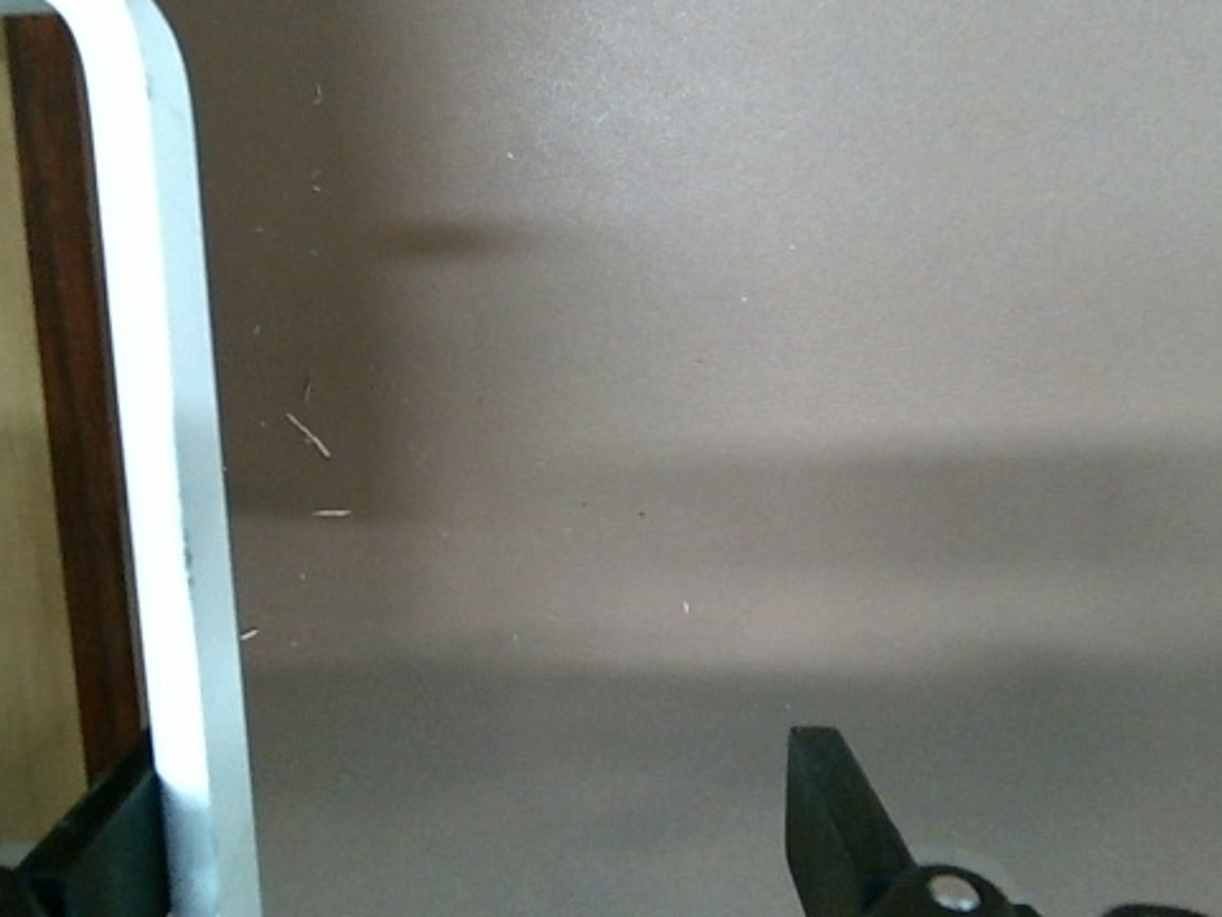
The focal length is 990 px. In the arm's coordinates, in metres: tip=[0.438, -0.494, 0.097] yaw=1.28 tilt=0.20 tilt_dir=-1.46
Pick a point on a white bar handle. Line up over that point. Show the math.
White bar handle: at (174, 494)
Going straight down, the gripper lands at: (595, 541)
Offset right in the image ≈ -0.030 m
Offset up in the image ≈ 0.055 m
Image right, in the arm's axes = (cos(yaw), sin(yaw)) = (cos(1.28), sin(1.28)) = (0.287, 0.958)
Image up, in the arm's axes = (-sin(yaw), cos(yaw)) = (-0.958, 0.287)
Move = offset right × image right + offset up × image up = -0.030 × (0.287, 0.958) + 0.055 × (-0.958, 0.287) = (-0.061, -0.013) m
Goal = tip + move = (0.438, -0.494) + (-0.061, -0.013) = (0.377, -0.507) m
Length of the move = √((-0.061)² + (-0.013)²) = 0.062 m
Already lined up (within 0.02 m)? 0.062 ≥ 0.02, so no
